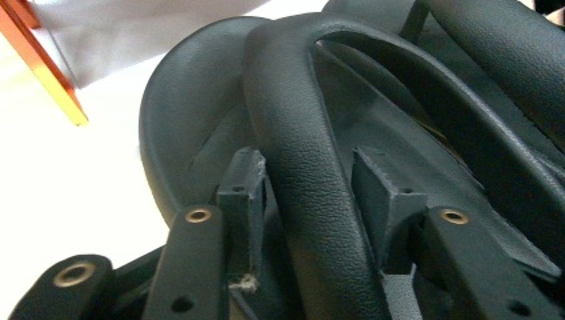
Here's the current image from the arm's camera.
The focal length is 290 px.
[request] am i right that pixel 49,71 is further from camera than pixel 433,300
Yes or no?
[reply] yes
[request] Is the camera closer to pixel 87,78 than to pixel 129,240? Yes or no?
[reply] no
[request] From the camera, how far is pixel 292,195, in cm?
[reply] 9.3 cm
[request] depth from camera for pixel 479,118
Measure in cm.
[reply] 15.3 cm
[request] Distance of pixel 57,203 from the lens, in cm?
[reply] 14.7 cm
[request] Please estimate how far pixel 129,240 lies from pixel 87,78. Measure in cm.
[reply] 11.4 cm
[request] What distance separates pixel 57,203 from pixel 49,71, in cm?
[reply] 6.8 cm
